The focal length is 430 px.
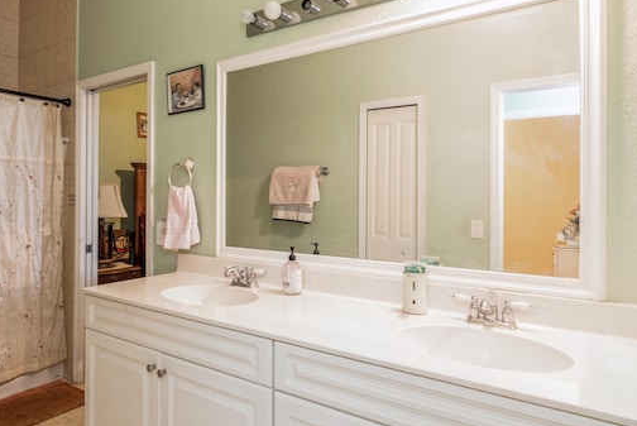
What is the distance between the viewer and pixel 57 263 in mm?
2653

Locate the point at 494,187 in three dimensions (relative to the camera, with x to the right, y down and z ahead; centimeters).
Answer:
(56, -8, 140)

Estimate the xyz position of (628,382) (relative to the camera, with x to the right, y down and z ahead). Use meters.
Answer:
(0.63, 0.34, 0.91)

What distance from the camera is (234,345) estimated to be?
50.5 inches

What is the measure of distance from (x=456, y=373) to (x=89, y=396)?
5.01ft

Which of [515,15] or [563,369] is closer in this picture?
[563,369]

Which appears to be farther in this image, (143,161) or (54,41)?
(143,161)

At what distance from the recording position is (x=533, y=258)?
4.40 ft

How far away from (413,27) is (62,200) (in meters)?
2.39

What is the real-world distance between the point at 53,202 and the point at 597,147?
2822mm

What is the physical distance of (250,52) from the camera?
75.0 inches

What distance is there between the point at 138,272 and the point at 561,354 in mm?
3015

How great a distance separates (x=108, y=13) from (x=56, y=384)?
2330mm

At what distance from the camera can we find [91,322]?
1716 millimetres

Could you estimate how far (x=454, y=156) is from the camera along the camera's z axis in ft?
4.77

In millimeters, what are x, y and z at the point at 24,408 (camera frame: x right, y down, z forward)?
(-1658, 1104, 2366)

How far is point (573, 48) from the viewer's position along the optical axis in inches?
49.9

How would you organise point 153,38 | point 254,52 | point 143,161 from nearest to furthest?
point 254,52 → point 153,38 → point 143,161

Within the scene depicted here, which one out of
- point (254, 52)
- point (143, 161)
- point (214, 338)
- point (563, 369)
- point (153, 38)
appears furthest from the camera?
point (143, 161)

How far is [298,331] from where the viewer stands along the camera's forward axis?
1.20 metres

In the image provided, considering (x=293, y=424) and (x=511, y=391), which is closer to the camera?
(x=511, y=391)

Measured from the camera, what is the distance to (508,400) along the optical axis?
2.85 ft

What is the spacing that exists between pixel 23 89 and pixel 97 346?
2257 millimetres
